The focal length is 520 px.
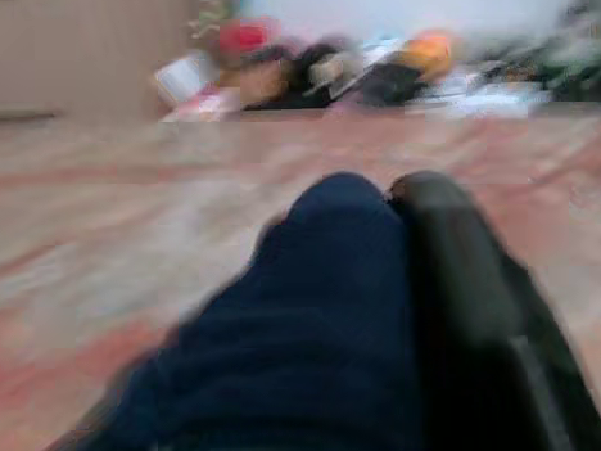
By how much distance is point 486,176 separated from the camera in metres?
0.399

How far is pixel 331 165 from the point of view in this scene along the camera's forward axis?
1.503ft

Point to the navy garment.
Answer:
[296, 333]

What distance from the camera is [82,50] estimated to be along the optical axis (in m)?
0.846

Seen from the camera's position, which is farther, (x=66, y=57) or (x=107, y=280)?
(x=66, y=57)

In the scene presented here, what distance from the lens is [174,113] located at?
3.405 feet

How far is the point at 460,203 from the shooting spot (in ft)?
0.250

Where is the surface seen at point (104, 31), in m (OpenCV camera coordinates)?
(-0.340, -0.338, 0.897)

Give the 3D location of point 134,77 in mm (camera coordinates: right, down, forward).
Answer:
(-316, -281, 985)

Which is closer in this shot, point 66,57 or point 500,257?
point 500,257

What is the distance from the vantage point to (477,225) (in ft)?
0.238

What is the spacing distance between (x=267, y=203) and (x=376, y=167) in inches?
4.05

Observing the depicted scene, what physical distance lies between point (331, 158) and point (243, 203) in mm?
109

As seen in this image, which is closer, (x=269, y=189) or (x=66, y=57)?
(x=269, y=189)

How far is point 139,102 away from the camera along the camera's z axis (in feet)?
3.291

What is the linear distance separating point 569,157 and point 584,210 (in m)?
0.096

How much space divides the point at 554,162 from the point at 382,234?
390mm

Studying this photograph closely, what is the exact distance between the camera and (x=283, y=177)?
0.443 m
